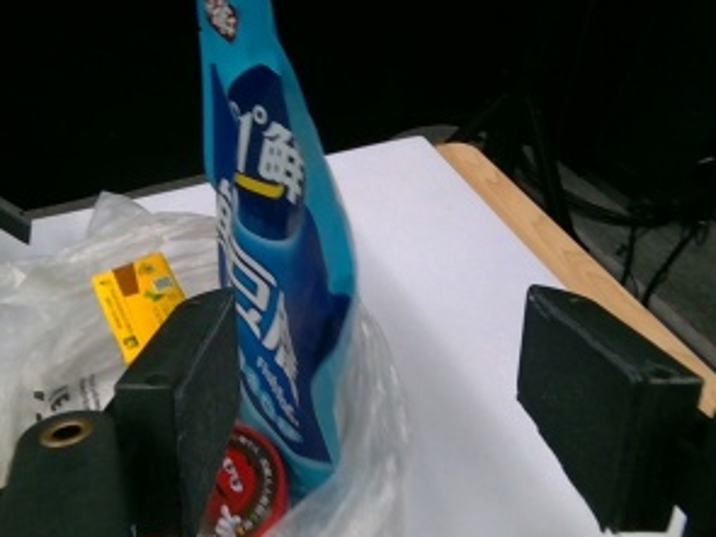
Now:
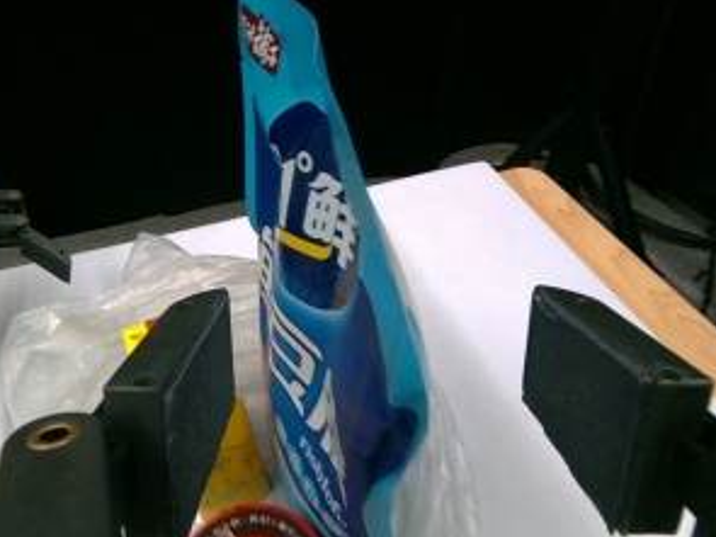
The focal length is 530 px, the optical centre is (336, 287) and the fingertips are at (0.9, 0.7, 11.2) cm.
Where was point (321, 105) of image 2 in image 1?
[275, 67]
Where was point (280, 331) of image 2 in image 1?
[238, 265]
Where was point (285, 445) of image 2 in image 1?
[244, 369]
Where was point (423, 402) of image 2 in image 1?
[354, 287]
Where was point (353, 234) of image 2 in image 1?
[300, 172]
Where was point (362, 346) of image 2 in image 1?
[308, 262]
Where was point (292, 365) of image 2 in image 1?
[249, 295]
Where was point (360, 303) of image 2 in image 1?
[307, 228]
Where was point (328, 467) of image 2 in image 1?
[282, 378]
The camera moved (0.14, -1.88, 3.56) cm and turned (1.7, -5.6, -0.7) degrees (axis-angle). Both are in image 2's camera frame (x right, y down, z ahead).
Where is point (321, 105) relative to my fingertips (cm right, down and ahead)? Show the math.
Match in image 1: (275, 67)
Lens distortion: small
Corrected for the turn = (275, 67) rotated by (-1.7, 5.6, 0.7) degrees = (330, 86)
Parallax in y = 86 − 105 = -19 px
Pixels from centre = 86 − 287 = -201 px
Depth = (focal length × move down − pixels from centre × move ahead) ÷ parallax = (530 × (-1.88) − (-201) × 3.56) ÷ (-19) = (-996.4 − (-715.56)) ÷ (-19) = -280.84 ÷ (-19) = 14.8 cm
Right of the camera = (x − centre x) × depth ÷ focal length = (321 − 336) × 14.8 ÷ 530 = -0.4 cm
Down from the camera = (y − centre y) × depth ÷ focal length = (105 − 287) × 14.8 ÷ 530 = -5.1 cm
From the fingertips = (right, down, depth) − fingertips = (-0.4, -5.1, 14.8) − (0.9, 0.7, 11.2) = (-1.3, -5.8, 3.6) cm
If I closed now, would that point be between the fingertips? no
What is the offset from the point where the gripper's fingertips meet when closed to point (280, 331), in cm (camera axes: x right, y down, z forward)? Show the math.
Match in image 1: (238, 265)
Lens distortion: small
Corrected for the turn = (238, 265) rotated by (-1.7, 5.6, 0.7) degrees = (291, 280)
Parallax in y = 280 − 331 = -51 px
Pixels from centre = 280 − 287 = -7 px
Depth = (focal length × move down − pixels from centre × move ahead) ÷ parallax = (530 × (-1.88) − (-7) × 3.56) ÷ (-51) = (-996.4 − (-24.92)) ÷ (-51) = -971.48 ÷ (-51) = 19.0 cm
Right of the camera = (x − centre x) × depth ÷ focal length = (280 − 336) × 19.0 ÷ 530 = -2.0 cm
Down from the camera = (y − centre y) × depth ÷ focal length = (331 − 287) × 19.0 ÷ 530 = 1.6 cm
From the fingertips = (right, down, depth) − fingertips = (-2.0, 1.6, 19.0) − (0.9, 0.7, 11.2) = (-2.9, 0.9, 7.8) cm
If I closed now, would that point be between the fingertips? no
